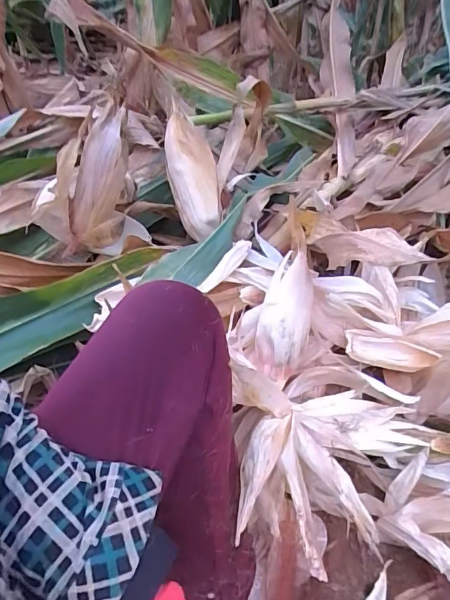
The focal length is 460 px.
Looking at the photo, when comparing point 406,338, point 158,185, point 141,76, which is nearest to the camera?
point 406,338

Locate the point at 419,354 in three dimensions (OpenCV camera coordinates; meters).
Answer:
(0.317, 0.089, 0.744)

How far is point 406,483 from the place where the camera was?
701 mm

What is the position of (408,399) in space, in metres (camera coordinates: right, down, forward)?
(0.278, 0.152, 0.694)

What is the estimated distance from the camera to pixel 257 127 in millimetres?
1142

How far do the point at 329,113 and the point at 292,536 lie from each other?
101.6 cm

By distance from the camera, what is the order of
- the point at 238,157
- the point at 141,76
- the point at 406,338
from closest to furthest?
the point at 406,338 < the point at 238,157 < the point at 141,76

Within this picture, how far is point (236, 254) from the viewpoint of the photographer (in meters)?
0.782

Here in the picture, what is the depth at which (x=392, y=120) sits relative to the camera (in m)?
1.196

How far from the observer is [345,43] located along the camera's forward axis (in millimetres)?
1399

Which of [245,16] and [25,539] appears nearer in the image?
[25,539]

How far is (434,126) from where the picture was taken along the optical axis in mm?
762

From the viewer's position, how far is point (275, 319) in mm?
665

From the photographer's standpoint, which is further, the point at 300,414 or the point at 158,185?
the point at 158,185

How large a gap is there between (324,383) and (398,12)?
4.396 ft

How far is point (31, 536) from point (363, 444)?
44.4cm

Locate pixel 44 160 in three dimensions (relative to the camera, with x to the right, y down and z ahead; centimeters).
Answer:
(-39.7, -30.7, 101.9)

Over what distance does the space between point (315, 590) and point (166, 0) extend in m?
1.469

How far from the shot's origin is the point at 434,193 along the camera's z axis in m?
0.897

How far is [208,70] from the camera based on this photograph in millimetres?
1155

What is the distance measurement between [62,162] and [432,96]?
102.0 cm

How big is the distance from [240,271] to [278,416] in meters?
0.242

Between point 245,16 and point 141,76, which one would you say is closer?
point 141,76
